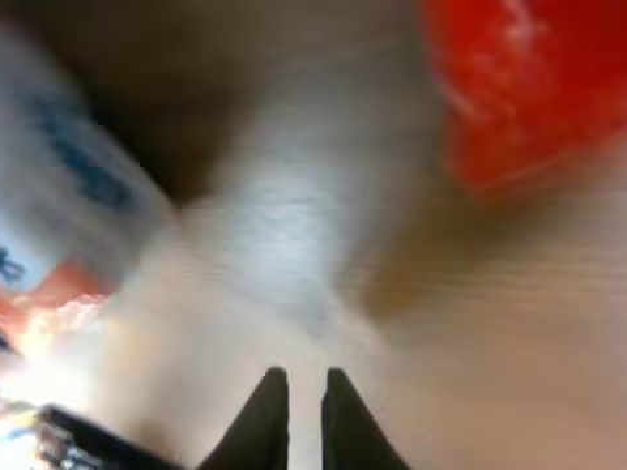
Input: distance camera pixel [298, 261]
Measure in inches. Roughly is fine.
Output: 4 in
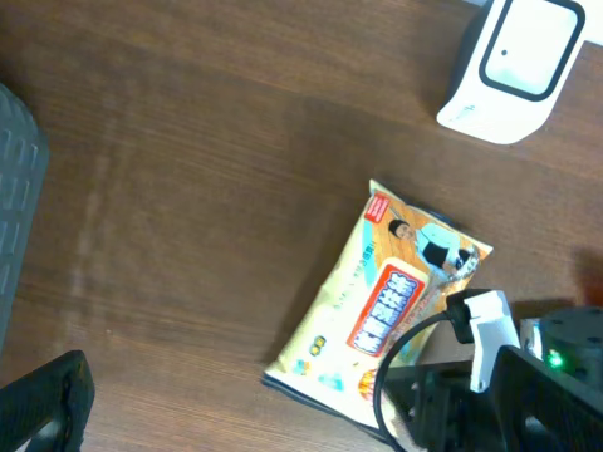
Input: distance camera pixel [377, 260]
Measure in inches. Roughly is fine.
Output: 15 in
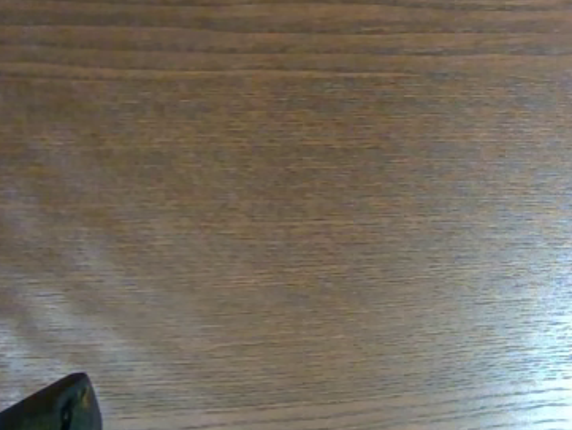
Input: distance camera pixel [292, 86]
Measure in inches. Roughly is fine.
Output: 7 in
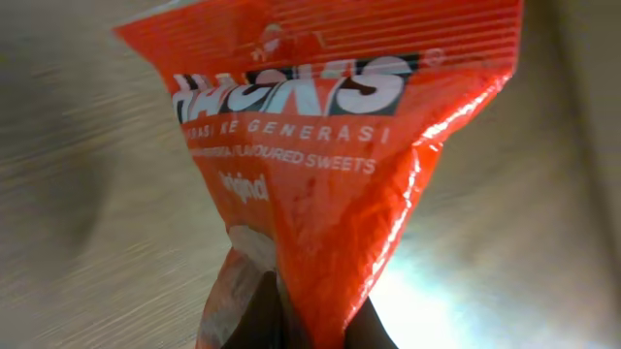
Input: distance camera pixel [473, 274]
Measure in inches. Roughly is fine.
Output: 14 in
